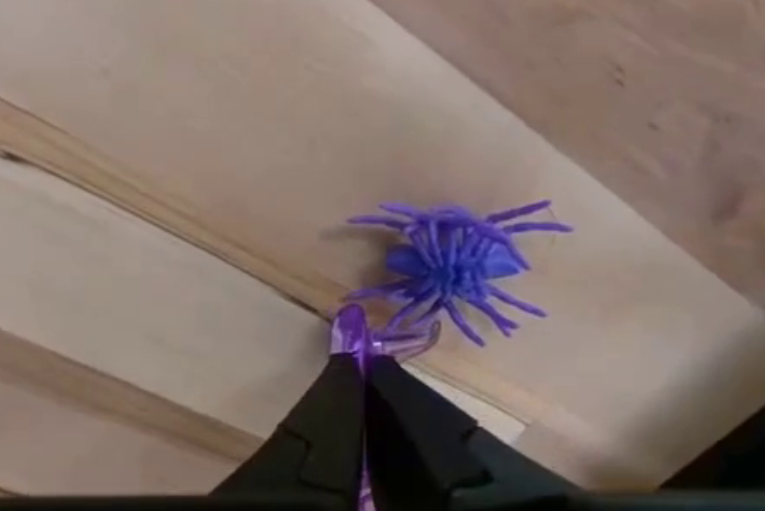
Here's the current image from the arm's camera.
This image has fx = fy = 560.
* **wrist-cam TCP alignment to the purple plastic spider seen at (463, 253) (mm):** right 17 and up 24
* **sensor-to-purple plastic spider seen at (463, 253) distance (mm):** 104
